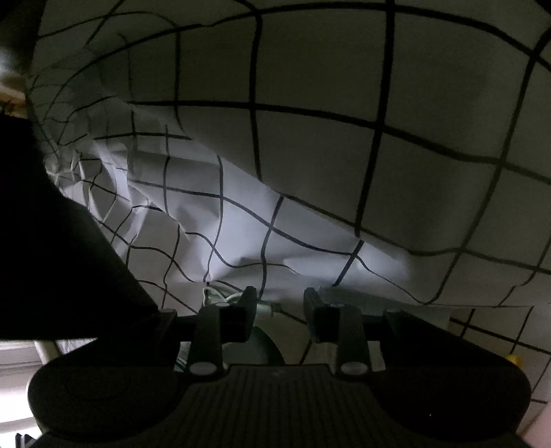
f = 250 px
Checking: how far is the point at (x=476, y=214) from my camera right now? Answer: Approx. 7.3 cm
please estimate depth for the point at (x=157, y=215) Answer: Approx. 22.1 cm
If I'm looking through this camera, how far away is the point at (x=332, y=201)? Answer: Approx. 10.1 cm
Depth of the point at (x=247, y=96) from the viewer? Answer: Approx. 8.9 cm
